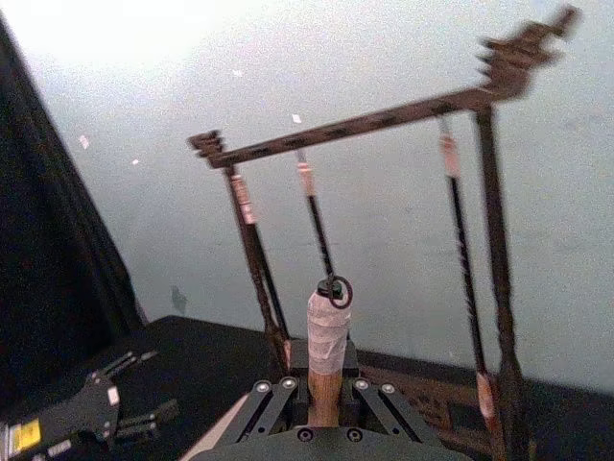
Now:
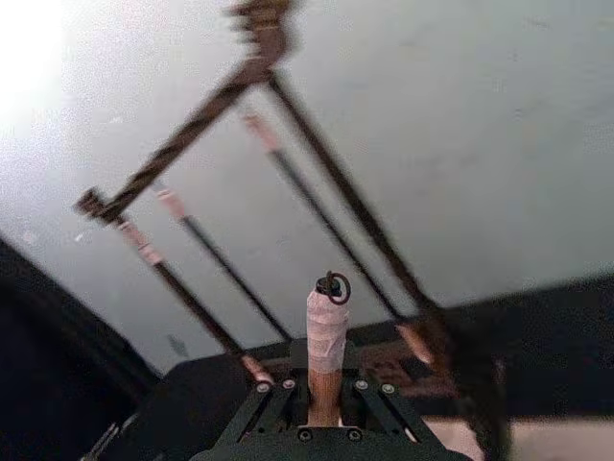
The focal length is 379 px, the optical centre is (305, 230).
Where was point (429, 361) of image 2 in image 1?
[489, 418]
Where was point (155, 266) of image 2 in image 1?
[247, 226]
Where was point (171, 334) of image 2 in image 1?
[178, 287]
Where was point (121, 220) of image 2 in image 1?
[232, 171]
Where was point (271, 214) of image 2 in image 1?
[345, 218]
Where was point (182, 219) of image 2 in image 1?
[308, 196]
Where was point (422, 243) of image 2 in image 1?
[482, 302]
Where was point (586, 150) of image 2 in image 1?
out of view
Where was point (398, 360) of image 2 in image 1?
[447, 402]
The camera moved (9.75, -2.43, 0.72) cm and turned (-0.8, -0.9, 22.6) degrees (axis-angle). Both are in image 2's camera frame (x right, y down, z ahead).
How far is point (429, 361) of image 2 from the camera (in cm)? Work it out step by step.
In image 1: (489, 418)
Lens distortion: small
Corrected for the turn = (489, 418) rotated by (0.8, 0.9, -22.6) degrees = (553, 327)
Shift in x = 553 - 429 = 124 px
Pixels from centre = 553 - 305 = 248 px
Depth = (focal length * move right - pixels from centre * move ahead) / shift = (379 * 9.75 - 248 * 0.72) / 124 = (3695.25 - 178.56) / 124 = 3516.69 / 124 = 28.4 cm
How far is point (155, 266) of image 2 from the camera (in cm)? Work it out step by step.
In image 1: (247, 226)
Lens distortion: small
Corrected for the turn = (247, 226) rotated by (0.8, 0.9, -22.6) degrees = (255, 242)
Shift in x = 255 - 155 = 100 px
Pixels from centre = 255 - 305 = -50 px
Depth = (focal length * move right - pixels from centre * move ahead) / shift = (379 * 9.75 - (-50) * 0.72) / 100 = (3695.25 - (-36)) / 100 = 3731.25 / 100 = 37.3 cm
